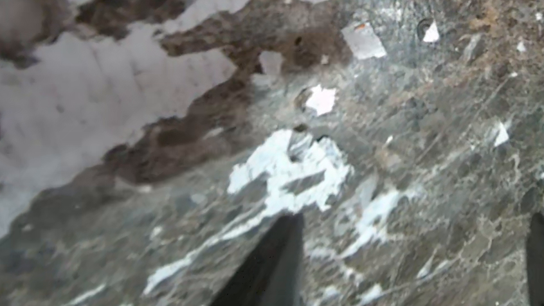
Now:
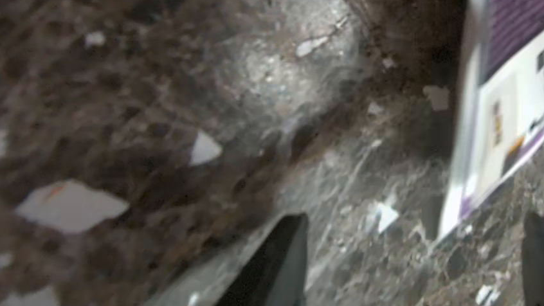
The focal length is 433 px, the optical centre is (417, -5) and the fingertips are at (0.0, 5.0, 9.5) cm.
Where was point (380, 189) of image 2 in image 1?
[504, 112]
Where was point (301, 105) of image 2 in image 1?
[485, 25]
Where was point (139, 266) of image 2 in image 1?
[375, 99]
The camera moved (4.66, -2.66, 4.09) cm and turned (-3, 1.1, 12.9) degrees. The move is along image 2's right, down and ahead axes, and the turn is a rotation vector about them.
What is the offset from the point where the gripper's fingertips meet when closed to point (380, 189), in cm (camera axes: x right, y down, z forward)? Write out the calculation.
Same point in image 1: (504, 112)
Lens distortion: small
Without the rotation = (504, 112) rotated by (3, -1.1, -12.9) degrees = (516, 67)
Disparity in x = 516 - 380 = 136 px
Pixels from centre = 516 - 417 = 99 px
Depth = (focal length * move right - pixels from centre * move ahead) / disparity = (433 * 4.66 - 99 * 4.09) / 136 = (2017.78 - 404.91) / 136 = 1612.87 / 136 = 11.9 cm
Right of the camera: about -1.0 cm
Down from the camera: about 5.0 cm
From the fingertips = (right, down, depth) - fingertips = (-1.0, 5.0, 11.9) - (0.0, 5.0, 9.5) = (-1.0, 0.0, 2.4) cm
Between the fingers? no
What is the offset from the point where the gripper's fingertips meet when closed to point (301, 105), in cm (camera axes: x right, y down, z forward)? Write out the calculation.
Same point in image 1: (485, 25)
Lens distortion: small
Without the rotation = (485, 25) rotated by (3, -1.1, -12.9) degrees = (479, -13)
Disparity in x = 479 - 301 = 178 px
Pixels from centre = 479 - 417 = 62 px
Depth = (focal length * move right - pixels from centre * move ahead) / disparity = (433 * 4.66 - 62 * 4.09) / 178 = (2017.78 - 253.58) / 178 = 1764.2 / 178 = 9.9 cm
Right of the camera = (x - centre x) * depth / focal length = (301 - 417) * 9.9 / 433 = -2.7 cm
Down from the camera = (y - centre y) * depth / focal length = (105 - (-5)) * 9.9 / 433 = 2.5 cm
From the fingertips = (right, down, depth) - fingertips = (-2.7, 2.5, 9.9) - (0.0, 5.0, 9.5) = (-2.7, -2.5, 0.4) cm
Between the fingers? no
